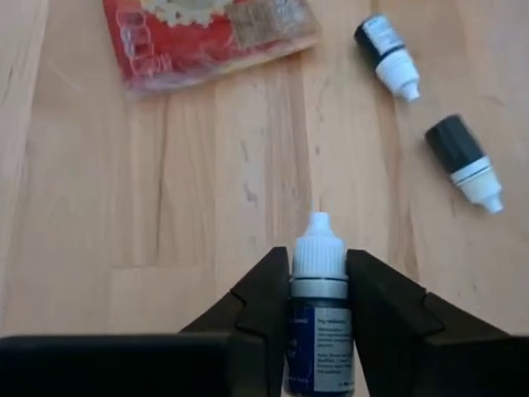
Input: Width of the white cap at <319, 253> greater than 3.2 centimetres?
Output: no
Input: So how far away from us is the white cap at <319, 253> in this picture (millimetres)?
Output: 92 millimetres
